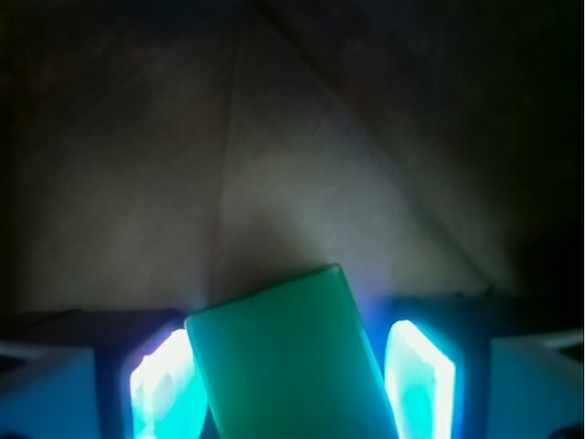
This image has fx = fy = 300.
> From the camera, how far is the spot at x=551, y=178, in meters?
roughly 0.074 meters
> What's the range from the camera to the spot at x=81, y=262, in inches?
roughly 3.1 inches
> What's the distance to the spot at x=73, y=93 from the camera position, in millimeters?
roughly 80 millimeters
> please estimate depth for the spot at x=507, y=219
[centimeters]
roughly 7.5 centimeters
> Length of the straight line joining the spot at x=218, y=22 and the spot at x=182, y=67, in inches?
roughly 0.6 inches
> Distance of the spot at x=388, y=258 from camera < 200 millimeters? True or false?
true
